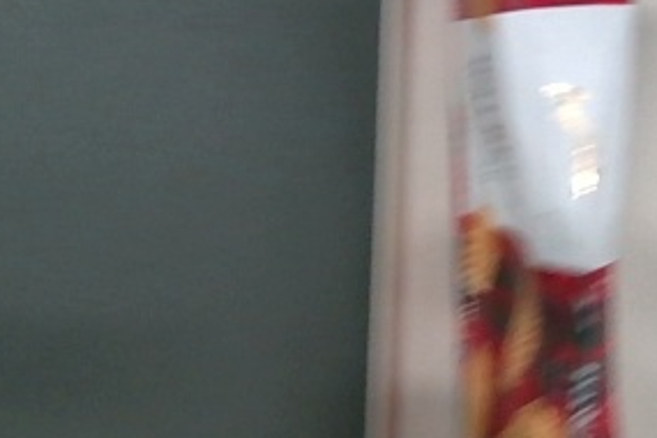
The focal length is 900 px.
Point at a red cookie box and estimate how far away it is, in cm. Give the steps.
Location: (542, 275)
Endpoints: (457, 287), (612, 287)
Size in pixels = 612 - 457 = 155 px
Actual size ≈ 5.2 cm
Distance from the camera = focal length × actual size / size in pixels = 900 × 5.2 / 155 = 30.2 cm
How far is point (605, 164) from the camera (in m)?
0.279
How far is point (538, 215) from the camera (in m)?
0.279
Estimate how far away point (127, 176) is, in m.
0.354
